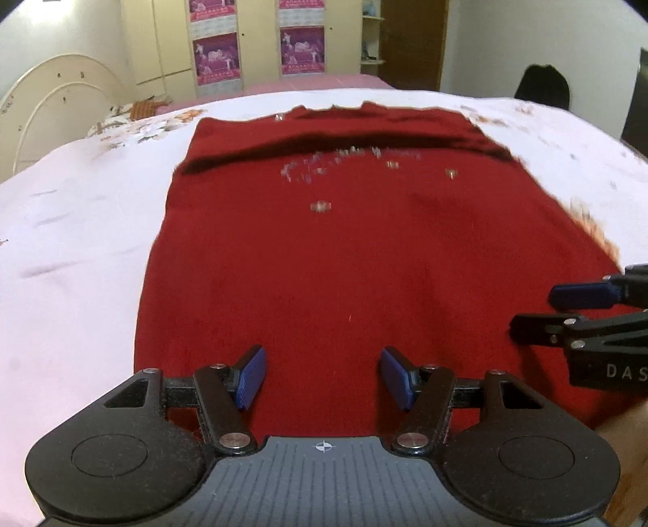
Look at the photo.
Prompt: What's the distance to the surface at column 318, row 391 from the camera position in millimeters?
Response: 138

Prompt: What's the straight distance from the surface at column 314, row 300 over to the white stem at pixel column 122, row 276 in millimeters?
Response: No white stem in view

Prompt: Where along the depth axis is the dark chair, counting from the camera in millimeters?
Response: 1546

